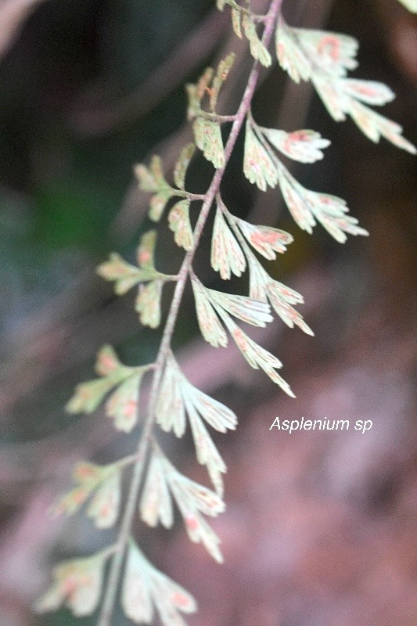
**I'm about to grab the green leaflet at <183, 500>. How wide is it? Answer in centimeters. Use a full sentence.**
The width of the green leaflet at <183, 500> is 1.1 centimeters.

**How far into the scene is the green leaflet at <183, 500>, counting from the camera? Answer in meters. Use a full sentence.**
The green leaflet at <183, 500> appears at a camera distance of 0.144 meters.

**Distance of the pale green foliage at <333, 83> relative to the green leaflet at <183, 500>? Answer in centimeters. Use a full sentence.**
Measured in 3D, the distance from the green leaflet at <183, 500> to the pale green foliage at <333, 83> is 7.3 centimeters.

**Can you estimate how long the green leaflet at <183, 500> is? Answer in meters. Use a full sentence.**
At its longest, the green leaflet at <183, 500> measures roughly 0.019 meters.

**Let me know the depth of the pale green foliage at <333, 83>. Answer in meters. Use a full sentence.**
Seen from the camera, the pale green foliage at <333, 83> lies at a depth of 0.119 meters.

